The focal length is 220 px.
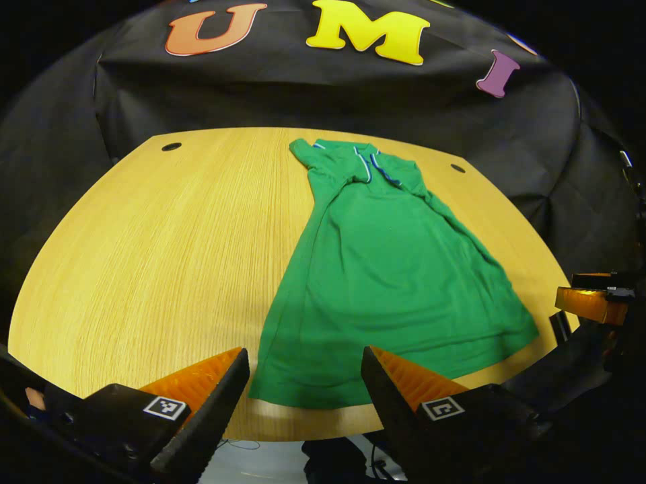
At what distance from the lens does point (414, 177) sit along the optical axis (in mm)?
394

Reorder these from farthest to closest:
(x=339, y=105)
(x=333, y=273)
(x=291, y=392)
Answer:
(x=339, y=105) → (x=333, y=273) → (x=291, y=392)

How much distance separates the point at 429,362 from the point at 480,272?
0.167m

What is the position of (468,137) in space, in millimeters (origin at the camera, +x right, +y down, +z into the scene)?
(492, -395, 514)

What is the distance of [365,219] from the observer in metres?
0.279

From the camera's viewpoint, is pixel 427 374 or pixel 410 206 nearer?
pixel 427 374

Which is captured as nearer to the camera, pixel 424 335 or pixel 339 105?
pixel 424 335

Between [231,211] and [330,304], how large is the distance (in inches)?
7.12

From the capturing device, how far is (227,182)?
0.305 meters

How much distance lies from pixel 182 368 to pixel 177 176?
0.348 metres

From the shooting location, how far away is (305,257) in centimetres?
22.1

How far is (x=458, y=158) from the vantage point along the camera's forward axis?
0.605 metres

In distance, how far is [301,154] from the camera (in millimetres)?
391

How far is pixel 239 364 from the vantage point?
9.7 centimetres

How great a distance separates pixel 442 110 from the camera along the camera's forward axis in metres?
0.482

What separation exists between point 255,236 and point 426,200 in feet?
0.960

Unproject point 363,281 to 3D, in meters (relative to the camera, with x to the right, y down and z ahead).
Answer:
(0.041, 0.045, 0.212)
